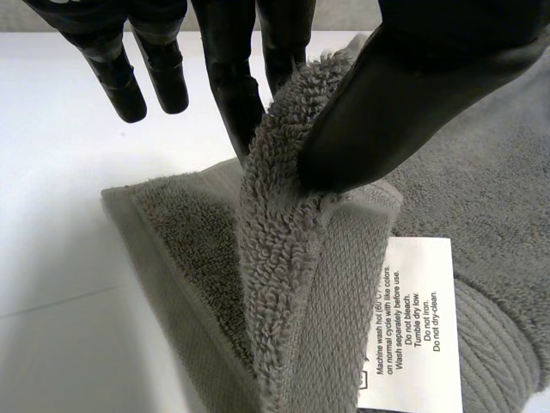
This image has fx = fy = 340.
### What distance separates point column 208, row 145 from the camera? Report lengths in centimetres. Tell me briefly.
The camera sees point column 208, row 145 at a depth of 28.8cm.

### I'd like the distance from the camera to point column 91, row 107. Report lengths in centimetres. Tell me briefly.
Looking through the camera, point column 91, row 107 is about 32.0cm away.

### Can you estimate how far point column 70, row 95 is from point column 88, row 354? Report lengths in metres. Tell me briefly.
The real-world distance between point column 88, row 354 and point column 70, row 95 is approximately 0.297m.

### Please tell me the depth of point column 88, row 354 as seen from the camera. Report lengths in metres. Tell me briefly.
Point column 88, row 354 appears at a camera distance of 0.140m.

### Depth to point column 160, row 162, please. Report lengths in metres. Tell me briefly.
Along the camera's viewing axis, point column 160, row 162 is 0.260m out.

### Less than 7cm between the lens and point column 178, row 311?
no

